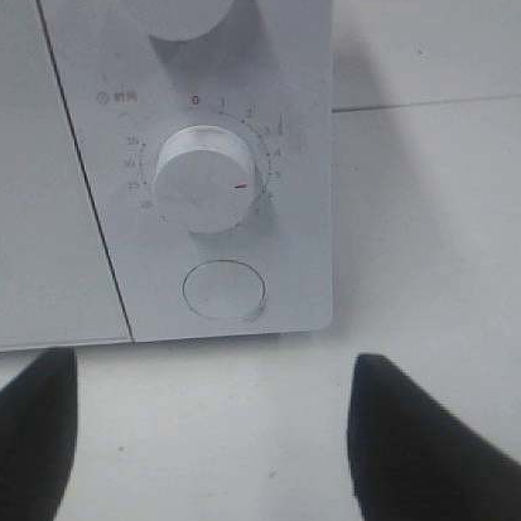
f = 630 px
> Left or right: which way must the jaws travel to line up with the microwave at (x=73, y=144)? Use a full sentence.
Relative to my fingers, the microwave is on my left.
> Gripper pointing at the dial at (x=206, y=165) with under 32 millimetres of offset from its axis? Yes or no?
Yes.
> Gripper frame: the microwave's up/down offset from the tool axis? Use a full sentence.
To line the gripper up with the microwave in its own frame, it must move 19 millimetres up.
